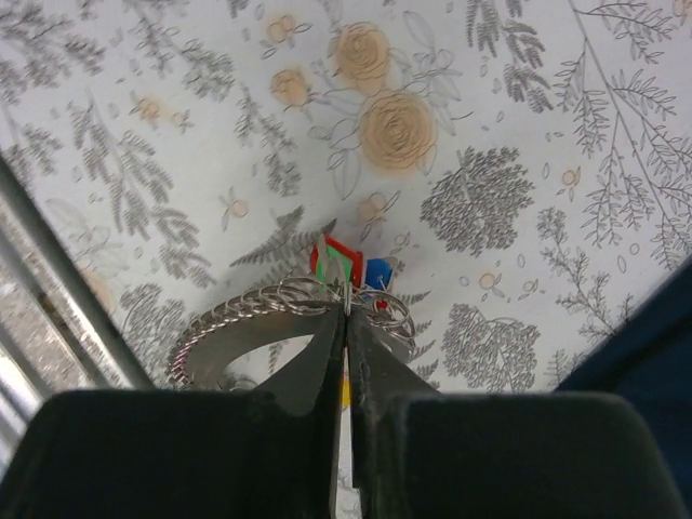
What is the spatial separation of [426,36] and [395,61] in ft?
0.064

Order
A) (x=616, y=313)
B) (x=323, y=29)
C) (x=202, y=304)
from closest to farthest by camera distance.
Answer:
(x=323, y=29), (x=202, y=304), (x=616, y=313)

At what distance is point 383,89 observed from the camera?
0.213 metres

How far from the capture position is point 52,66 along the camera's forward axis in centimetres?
19.6

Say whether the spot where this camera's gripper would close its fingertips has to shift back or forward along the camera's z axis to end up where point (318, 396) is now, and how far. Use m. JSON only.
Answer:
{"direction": "back", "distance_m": 0.075}

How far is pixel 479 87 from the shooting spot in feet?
0.712

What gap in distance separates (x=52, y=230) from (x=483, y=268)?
9.09 inches

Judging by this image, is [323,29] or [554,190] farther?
[554,190]

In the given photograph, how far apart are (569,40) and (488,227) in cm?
10.3

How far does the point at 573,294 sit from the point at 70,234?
0.281 m

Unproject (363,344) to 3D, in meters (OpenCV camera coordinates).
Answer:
(0.004, 0.020, 0.106)

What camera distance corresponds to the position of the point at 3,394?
0.231 metres

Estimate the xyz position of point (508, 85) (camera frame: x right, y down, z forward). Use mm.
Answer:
(83, -93, 218)

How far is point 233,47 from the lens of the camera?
0.202 meters

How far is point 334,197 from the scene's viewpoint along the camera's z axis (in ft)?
0.733

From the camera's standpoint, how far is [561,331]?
0.256m

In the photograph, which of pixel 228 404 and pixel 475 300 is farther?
pixel 475 300

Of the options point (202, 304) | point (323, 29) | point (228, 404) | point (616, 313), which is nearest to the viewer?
point (228, 404)

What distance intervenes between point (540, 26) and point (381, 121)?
0.094 meters

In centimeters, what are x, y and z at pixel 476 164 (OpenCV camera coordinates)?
(6.8, -5.3, 22.7)

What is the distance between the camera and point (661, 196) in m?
0.241

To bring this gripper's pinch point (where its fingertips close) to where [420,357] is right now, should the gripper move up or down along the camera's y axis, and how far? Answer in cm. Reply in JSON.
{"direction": "down", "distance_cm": 3.6}

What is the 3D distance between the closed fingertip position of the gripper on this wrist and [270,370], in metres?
0.113

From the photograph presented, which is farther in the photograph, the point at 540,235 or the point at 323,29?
the point at 540,235

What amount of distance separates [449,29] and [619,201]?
13.5 centimetres

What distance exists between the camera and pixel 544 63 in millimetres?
217

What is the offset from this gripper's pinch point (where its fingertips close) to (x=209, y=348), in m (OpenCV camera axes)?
(-0.058, 0.017, 0.027)
